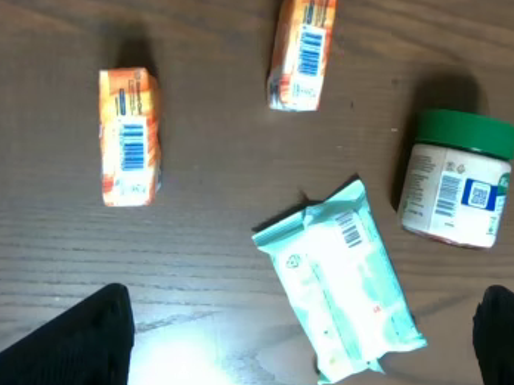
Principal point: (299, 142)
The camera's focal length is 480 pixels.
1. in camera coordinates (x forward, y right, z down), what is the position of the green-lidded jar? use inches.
(11.9, 4.1, 0.0)
